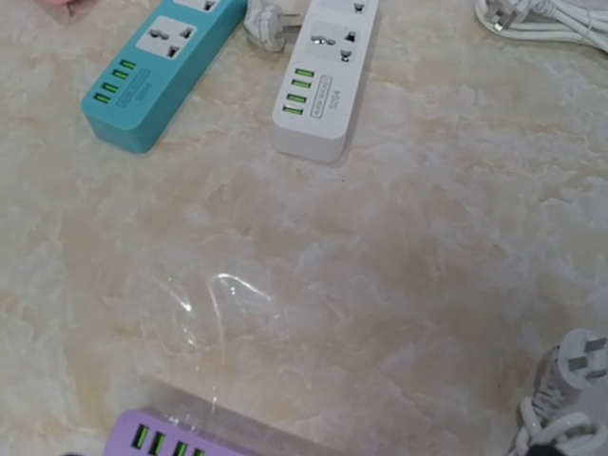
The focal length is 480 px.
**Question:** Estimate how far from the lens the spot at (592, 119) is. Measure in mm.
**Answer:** 350mm

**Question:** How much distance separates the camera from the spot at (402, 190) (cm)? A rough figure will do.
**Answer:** 32cm

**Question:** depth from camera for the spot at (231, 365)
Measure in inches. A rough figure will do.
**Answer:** 11in

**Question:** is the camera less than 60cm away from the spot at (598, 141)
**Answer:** yes

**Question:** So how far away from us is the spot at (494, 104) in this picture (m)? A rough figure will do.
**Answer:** 0.35m

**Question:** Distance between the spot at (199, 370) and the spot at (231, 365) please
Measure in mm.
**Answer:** 19mm

